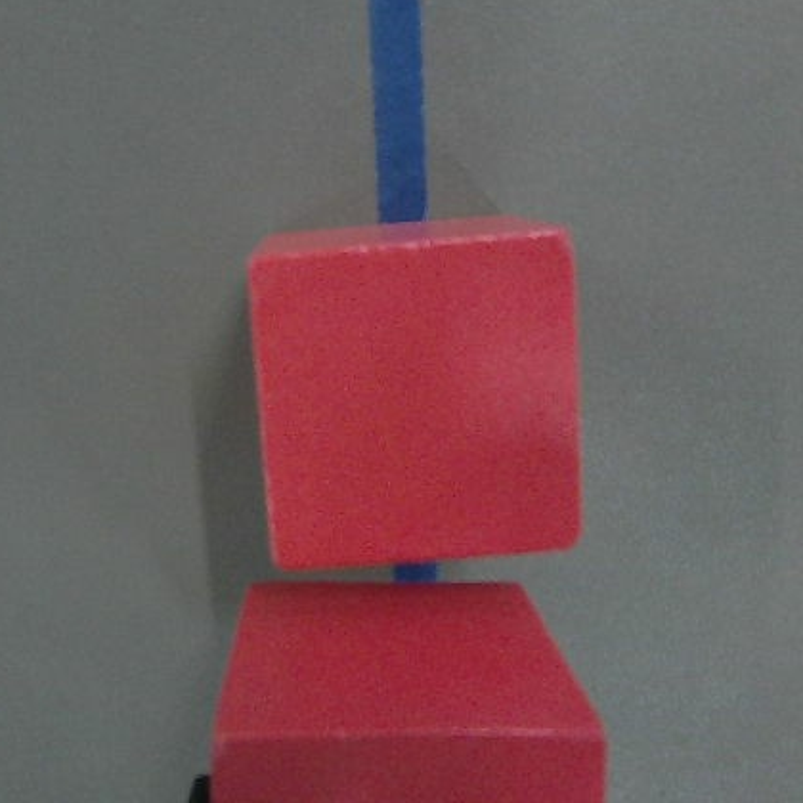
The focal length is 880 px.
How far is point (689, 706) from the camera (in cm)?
19.7
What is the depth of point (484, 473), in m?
0.14
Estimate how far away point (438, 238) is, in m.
0.13
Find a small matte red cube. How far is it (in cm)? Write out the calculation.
Pixel: (408, 696)
Edges: (222, 692), (584, 692)
Size in pixels = 584 - 222 = 362 px
Real size ~ 5.0 cm
Depth = focal length * real size / size in pixels = 880 * 5.0 / 362 = 12.2 cm
